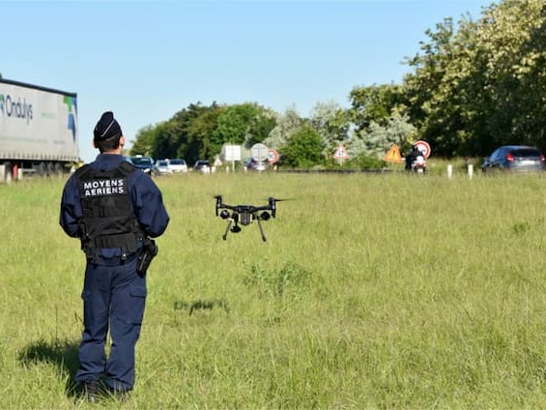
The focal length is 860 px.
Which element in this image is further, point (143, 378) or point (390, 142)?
point (390, 142)

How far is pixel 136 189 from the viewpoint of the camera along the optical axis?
234 inches

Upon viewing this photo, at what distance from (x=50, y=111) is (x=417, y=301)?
36.8m

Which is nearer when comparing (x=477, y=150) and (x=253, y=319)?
(x=253, y=319)

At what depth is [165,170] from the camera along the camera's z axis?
63.9 meters

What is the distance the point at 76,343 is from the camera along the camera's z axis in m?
7.97

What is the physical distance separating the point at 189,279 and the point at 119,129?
5.69 m

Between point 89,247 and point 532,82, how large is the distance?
128ft

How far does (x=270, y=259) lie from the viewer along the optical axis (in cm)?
1343

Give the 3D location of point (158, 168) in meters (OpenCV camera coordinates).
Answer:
(-8.47, -2.69, 63.72)

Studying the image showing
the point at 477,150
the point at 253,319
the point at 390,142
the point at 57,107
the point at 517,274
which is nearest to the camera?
the point at 253,319

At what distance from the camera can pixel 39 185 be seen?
3097cm

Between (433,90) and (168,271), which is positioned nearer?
(168,271)

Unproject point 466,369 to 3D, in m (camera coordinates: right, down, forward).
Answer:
(1.48, 1.26, 6.57)

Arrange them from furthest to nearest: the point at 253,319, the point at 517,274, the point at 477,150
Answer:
1. the point at 477,150
2. the point at 517,274
3. the point at 253,319

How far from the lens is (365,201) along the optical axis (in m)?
21.7

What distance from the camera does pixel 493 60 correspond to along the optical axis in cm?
4543

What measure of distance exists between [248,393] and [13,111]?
35.5 meters

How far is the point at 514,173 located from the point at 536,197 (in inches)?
335

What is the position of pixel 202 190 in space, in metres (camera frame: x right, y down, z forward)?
(-2.35, -0.50, 28.60)

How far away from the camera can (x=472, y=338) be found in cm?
740

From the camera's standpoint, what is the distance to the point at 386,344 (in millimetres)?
7304

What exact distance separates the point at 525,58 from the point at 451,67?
26.7 metres
